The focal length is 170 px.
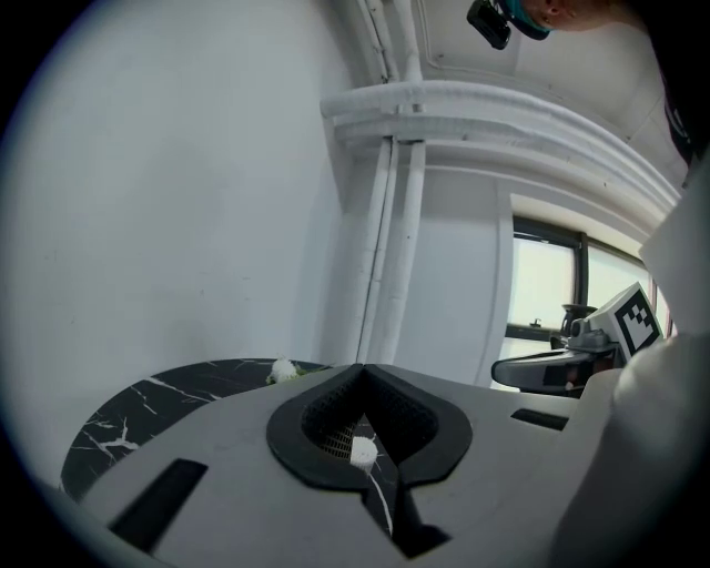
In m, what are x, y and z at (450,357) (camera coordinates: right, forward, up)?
(0.539, 0.849, -0.428)

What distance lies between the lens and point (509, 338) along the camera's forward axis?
93.8 cm

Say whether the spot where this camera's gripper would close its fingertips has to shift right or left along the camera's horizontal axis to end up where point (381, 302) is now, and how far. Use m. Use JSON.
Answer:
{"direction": "right", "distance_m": 0.107}

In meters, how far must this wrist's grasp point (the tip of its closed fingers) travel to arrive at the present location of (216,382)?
0.50

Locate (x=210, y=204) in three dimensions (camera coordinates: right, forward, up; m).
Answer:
(-0.430, 0.368, 0.232)

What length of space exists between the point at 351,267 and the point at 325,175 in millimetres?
569

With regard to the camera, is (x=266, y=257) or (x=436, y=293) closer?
(x=266, y=257)

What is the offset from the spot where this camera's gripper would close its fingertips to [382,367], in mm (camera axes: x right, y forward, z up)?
(8, -7, -2)

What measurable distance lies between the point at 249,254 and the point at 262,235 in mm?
90

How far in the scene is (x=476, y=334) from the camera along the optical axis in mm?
819

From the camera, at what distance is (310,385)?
8.0 cm

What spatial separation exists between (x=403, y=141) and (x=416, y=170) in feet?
0.80

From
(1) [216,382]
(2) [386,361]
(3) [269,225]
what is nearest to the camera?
(1) [216,382]

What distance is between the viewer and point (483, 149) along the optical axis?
2.386ft

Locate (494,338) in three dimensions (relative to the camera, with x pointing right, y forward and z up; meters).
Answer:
(0.789, 0.784, -0.318)

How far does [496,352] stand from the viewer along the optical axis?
2.537 ft

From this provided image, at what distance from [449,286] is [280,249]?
89.4cm

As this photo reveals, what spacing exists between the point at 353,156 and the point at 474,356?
156.5cm

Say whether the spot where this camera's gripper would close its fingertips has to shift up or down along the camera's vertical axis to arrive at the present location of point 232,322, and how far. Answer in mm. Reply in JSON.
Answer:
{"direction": "down", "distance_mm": 80}

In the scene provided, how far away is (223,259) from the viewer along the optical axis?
44.5 centimetres

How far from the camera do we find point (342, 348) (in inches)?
34.29

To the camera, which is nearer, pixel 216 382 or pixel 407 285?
pixel 216 382

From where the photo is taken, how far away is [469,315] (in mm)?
837

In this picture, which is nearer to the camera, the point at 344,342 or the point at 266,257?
the point at 266,257

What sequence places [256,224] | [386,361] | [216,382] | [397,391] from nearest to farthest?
[397,391] → [216,382] → [256,224] → [386,361]

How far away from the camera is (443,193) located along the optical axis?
35.98 inches

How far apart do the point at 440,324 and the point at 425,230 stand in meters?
0.56
